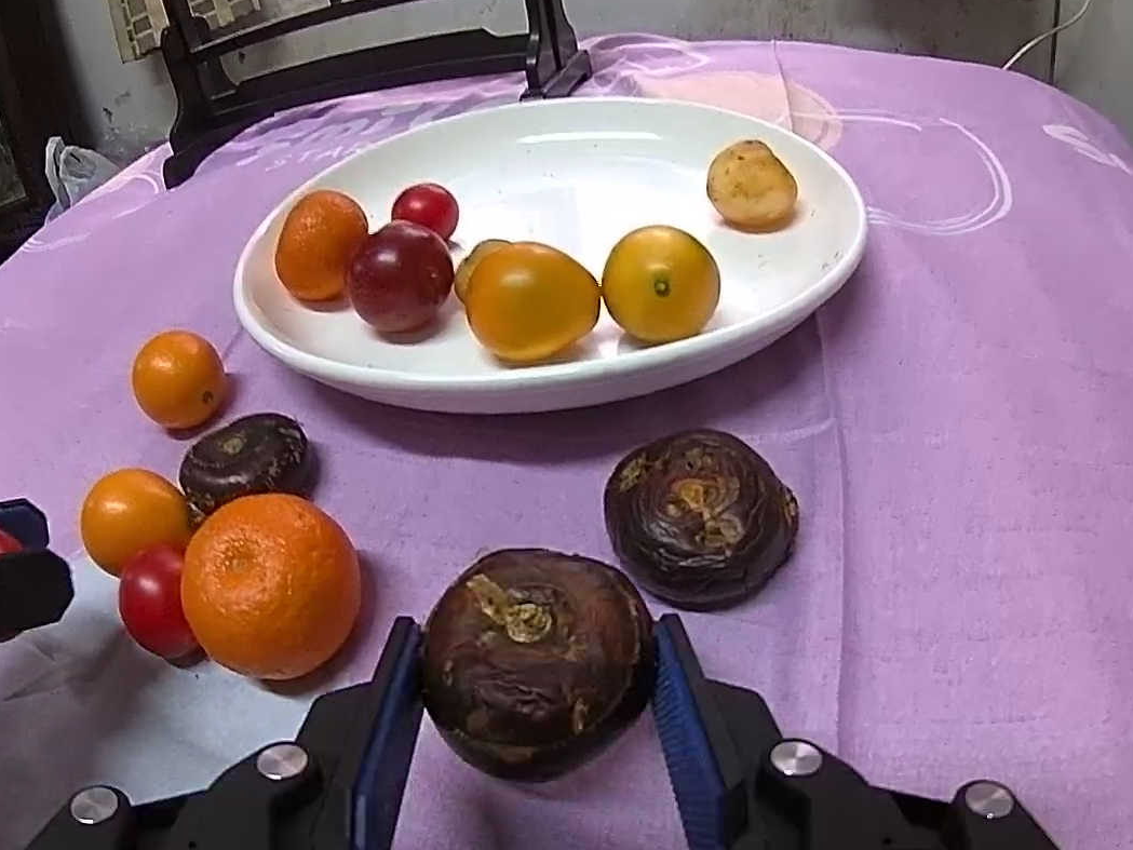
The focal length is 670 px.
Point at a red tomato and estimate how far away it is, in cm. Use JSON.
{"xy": [151, 611], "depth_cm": 14.9}
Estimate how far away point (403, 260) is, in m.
0.215
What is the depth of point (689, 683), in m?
0.097
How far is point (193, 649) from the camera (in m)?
0.159
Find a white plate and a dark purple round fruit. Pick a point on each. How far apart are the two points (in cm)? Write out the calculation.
White plate: at (571, 173), depth ~ 31.8 cm
Dark purple round fruit: at (541, 641), depth ~ 10.5 cm
Difference across the image ~ 17.9 cm
Depth difference = 31.8 - 10.5 = 21.3 cm
Distance = sqrt(difference across the image**2 + depth difference**2) = sqrt(17.9**2 + 21.3**2) = 27.8 cm
